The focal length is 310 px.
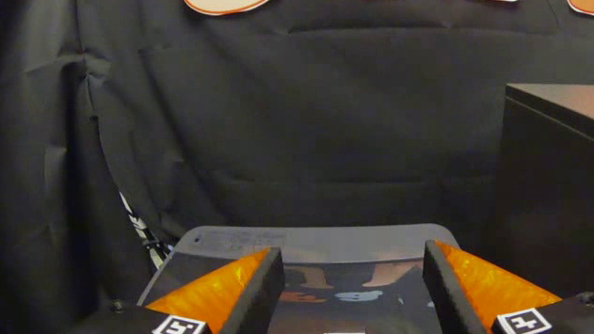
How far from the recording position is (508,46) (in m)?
0.522

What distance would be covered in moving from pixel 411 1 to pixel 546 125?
0.477 meters

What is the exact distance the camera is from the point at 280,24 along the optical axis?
2.003ft

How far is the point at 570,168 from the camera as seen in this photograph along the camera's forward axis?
0.179 m

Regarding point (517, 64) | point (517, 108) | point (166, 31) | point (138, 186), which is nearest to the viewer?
point (517, 108)

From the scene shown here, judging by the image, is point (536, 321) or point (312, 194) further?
point (312, 194)

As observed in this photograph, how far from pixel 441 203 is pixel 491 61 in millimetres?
440

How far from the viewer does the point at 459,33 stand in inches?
21.11

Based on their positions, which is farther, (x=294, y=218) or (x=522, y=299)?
(x=294, y=218)

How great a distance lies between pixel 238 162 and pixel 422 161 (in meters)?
0.470

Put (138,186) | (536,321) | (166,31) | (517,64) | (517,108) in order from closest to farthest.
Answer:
1. (536,321)
2. (517,108)
3. (517,64)
4. (166,31)
5. (138,186)

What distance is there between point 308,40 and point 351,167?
357 millimetres

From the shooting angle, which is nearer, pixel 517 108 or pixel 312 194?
pixel 517 108

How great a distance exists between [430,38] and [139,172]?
870 mm

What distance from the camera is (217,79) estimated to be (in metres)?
0.717

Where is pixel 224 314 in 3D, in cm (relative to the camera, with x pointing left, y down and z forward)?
(2.8, 6.2, 9.8)

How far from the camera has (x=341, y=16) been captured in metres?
0.574

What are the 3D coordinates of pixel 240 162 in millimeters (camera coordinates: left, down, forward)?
(151, -12, 812)

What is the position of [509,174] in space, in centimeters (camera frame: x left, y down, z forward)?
(-23.9, 1.7, 29.2)

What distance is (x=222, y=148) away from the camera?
0.805m

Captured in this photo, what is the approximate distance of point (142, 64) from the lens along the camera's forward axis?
734mm

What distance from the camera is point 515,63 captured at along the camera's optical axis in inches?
21.18

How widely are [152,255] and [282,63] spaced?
86.7 centimetres
